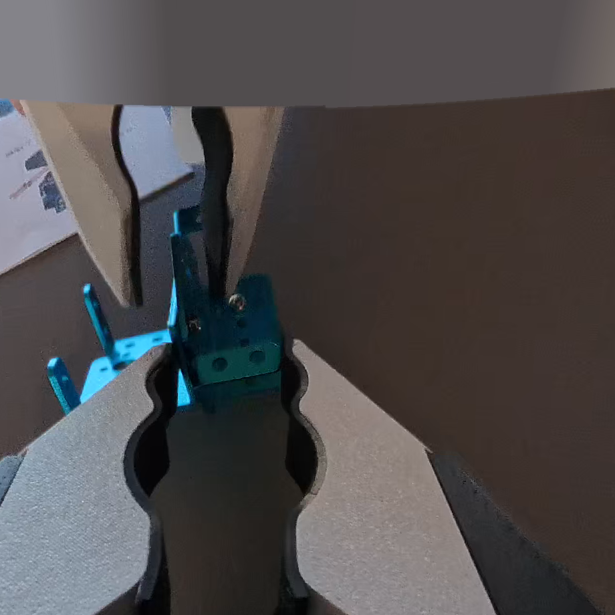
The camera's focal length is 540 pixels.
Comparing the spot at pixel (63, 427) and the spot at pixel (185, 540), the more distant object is the spot at pixel (185, 540).
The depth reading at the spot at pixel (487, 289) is 0.177 metres.
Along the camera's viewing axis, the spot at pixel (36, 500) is 0.076 metres out.
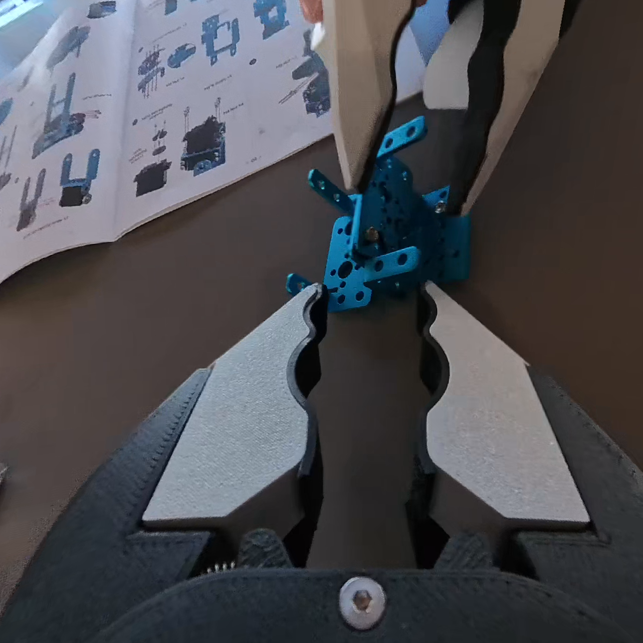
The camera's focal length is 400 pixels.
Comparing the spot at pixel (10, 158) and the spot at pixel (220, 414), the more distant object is the spot at pixel (10, 158).
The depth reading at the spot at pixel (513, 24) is 0.118 metres.
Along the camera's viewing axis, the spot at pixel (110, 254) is 0.267 metres out.
